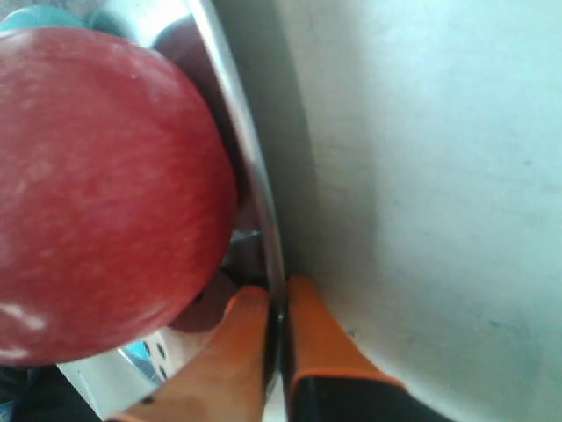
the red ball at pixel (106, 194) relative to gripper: left: 0.034m, up: 0.042m, back: 0.021m
